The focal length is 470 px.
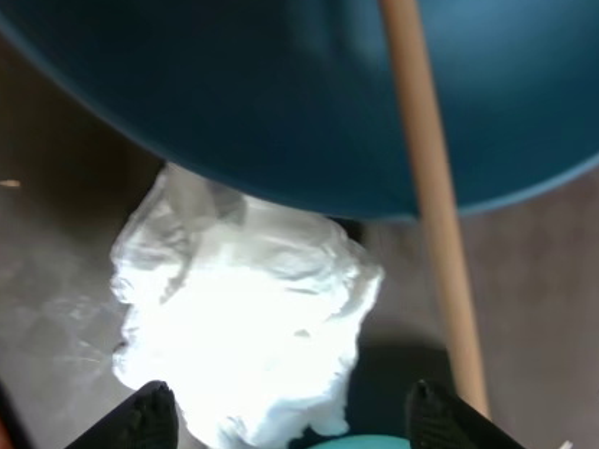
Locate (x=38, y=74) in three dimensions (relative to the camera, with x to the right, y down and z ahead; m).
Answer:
(-0.069, -0.040, 0.122)

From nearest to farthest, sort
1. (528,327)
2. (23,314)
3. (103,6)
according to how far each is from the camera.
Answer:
(103,6) < (23,314) < (528,327)

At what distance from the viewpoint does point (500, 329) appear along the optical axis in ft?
0.58

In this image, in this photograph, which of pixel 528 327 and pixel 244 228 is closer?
pixel 244 228

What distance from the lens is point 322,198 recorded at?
99mm

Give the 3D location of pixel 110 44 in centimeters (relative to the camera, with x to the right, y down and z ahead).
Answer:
(-4.1, -3.9, 10.1)

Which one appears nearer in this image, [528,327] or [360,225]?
[360,225]

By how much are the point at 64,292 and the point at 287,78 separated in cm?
9.0

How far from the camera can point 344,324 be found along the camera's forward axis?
135mm

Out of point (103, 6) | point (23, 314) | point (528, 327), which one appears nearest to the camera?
point (103, 6)

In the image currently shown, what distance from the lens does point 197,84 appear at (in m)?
0.12

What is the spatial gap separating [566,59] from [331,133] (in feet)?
0.23

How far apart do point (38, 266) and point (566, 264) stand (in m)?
0.18

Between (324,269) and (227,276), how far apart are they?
26 millimetres

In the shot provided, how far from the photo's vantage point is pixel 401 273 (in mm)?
161

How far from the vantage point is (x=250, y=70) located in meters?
0.13

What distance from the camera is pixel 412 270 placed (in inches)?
6.35

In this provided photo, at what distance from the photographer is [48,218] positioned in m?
0.13

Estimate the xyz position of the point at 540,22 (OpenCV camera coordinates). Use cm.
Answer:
(7.0, -5.9, 13.8)

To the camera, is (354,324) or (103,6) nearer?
(103,6)

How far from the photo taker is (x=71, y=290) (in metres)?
0.14

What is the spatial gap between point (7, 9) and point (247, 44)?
6.5cm

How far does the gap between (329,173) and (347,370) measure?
71 millimetres
